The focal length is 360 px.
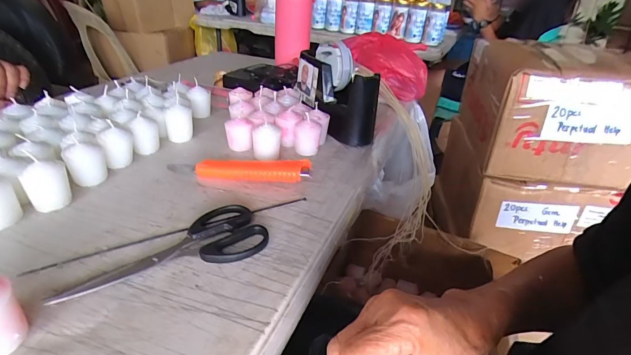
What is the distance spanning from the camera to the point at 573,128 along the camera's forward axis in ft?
2.153

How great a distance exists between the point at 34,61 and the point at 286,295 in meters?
2.459

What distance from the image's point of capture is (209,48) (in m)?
2.440

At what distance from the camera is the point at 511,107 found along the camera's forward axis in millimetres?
663

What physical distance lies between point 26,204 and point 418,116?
0.692 m

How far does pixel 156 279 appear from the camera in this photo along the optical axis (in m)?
0.291

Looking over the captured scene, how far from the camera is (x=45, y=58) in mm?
2236

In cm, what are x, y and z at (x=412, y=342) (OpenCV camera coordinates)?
(5.8, 9.8, 21.3)

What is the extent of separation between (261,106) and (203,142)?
100mm

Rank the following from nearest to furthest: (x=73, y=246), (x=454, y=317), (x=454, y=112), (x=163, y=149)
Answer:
1. (x=454, y=317)
2. (x=73, y=246)
3. (x=163, y=149)
4. (x=454, y=112)

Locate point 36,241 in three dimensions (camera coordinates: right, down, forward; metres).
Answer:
(-0.253, 0.059, 0.321)

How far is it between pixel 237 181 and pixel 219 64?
80.8cm

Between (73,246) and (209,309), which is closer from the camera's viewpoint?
(209,309)

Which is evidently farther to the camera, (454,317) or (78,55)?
(78,55)

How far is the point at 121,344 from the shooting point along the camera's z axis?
240 mm

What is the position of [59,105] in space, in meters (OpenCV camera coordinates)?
(-0.362, -0.101, 0.503)

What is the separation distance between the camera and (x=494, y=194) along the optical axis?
75.2 centimetres

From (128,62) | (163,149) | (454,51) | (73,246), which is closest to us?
(73,246)

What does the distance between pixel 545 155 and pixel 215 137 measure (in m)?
0.615

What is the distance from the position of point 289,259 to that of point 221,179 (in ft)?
0.510

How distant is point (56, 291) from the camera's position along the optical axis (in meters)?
0.273

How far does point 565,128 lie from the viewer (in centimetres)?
66.0

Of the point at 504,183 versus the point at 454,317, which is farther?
the point at 504,183
